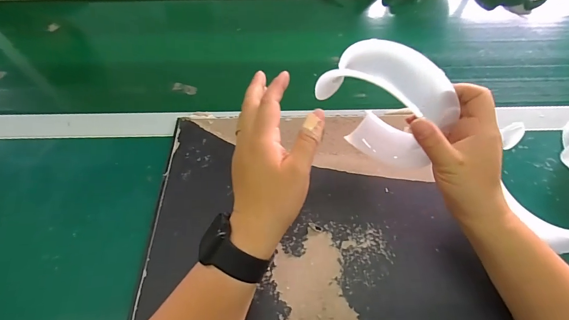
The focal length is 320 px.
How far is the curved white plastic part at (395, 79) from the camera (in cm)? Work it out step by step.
Endpoints: (314, 87), (429, 164)
True size ≈ 15.4 cm
Size in the image = √((429 − 314)² + (164 − 87)²) = 138 px
Depth = focal length × true size ÷ size in the image = 320 × 15.4 ÷ 138 = 35.7 cm
